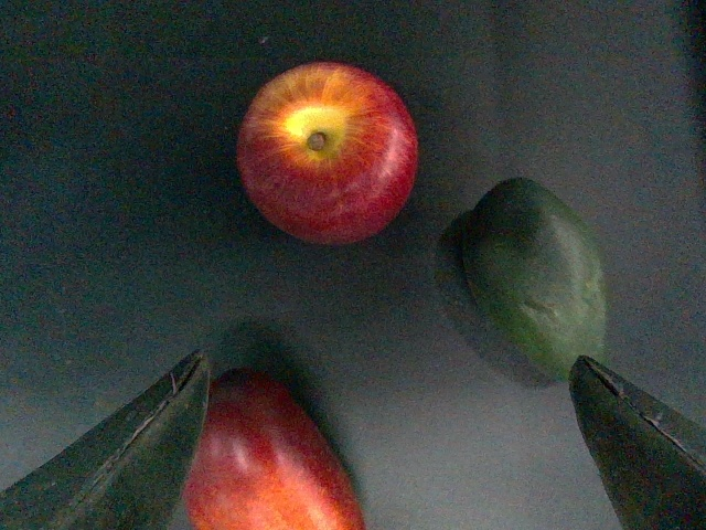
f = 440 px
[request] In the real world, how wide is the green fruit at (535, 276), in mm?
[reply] 79
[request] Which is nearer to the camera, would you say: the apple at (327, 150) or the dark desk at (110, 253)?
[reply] apple
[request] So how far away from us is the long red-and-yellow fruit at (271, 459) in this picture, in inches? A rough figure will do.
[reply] 7
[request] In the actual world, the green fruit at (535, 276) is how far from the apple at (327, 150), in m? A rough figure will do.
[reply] 0.10
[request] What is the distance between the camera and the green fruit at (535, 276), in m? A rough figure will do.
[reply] 0.19
